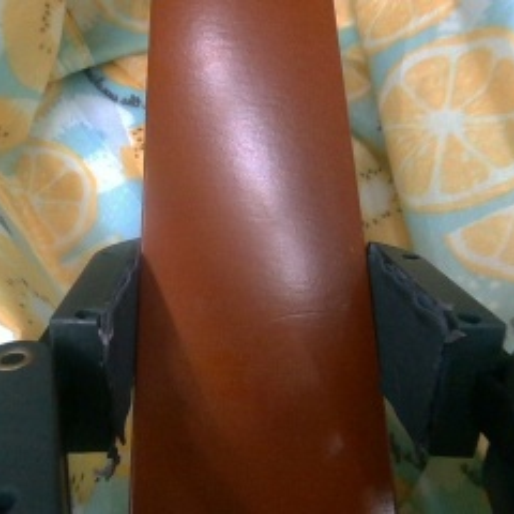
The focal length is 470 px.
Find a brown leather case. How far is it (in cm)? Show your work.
Position in the image: (247, 215)
Edges: (144, 257), (365, 257)
Span in pixels = 365 - 144 = 221 px
Real span ≈ 4.4 cm
Distance from the camera = focal length * real span / span in pixels = 470 * 4.4 / 221 = 9.4 cm
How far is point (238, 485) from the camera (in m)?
0.079
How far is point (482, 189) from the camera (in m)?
0.111
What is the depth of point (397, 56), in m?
0.136
